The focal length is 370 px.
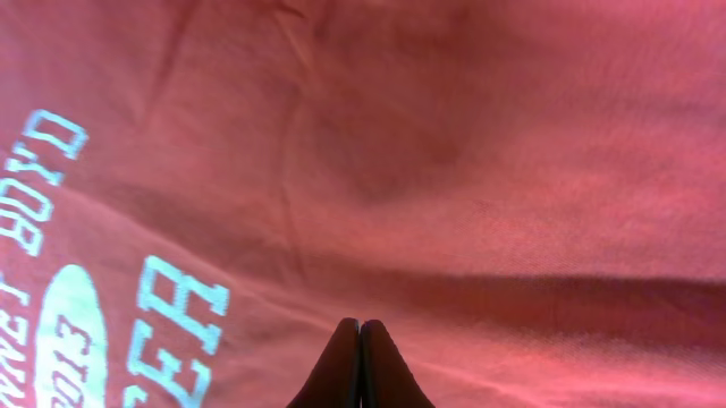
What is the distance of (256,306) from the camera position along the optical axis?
0.161 m

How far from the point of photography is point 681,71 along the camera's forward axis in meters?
0.098

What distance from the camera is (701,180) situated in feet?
0.328

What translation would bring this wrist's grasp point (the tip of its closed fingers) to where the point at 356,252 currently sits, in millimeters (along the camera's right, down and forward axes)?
(-1, -16, 45)

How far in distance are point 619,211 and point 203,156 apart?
15.5 centimetres

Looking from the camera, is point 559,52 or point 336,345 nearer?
point 336,345

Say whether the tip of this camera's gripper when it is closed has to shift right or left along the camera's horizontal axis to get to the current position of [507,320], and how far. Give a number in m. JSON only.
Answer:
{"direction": "right", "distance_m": 0.050}

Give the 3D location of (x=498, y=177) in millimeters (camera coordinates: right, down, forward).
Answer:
(45, -8, 118)

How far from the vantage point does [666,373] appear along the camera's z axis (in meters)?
0.109

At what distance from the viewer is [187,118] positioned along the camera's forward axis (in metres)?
0.159

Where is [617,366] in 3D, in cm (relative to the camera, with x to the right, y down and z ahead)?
(8.1, 5.1, 11.4)

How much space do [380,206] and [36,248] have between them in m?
0.210

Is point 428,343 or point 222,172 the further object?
point 222,172

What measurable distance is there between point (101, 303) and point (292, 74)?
0.539 feet

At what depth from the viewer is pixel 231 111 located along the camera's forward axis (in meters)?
0.151

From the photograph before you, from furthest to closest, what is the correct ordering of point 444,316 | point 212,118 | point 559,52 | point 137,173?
point 137,173 > point 212,118 > point 444,316 > point 559,52

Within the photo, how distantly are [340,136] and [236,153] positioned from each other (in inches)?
1.88

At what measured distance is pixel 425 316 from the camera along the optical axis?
13.4 cm

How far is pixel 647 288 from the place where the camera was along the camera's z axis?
10.8 centimetres

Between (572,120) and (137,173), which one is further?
(137,173)

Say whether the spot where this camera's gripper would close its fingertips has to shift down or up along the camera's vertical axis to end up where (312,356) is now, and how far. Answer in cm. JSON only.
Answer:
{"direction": "down", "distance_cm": 2.9}

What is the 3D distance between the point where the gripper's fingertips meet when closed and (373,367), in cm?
2.9

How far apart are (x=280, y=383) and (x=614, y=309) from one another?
13.2 centimetres

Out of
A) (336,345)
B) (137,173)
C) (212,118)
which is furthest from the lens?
(137,173)

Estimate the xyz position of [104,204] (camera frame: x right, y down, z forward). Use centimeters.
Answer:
(-12.9, 0.1, 18.5)

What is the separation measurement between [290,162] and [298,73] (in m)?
0.034

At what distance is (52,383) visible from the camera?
22.5cm
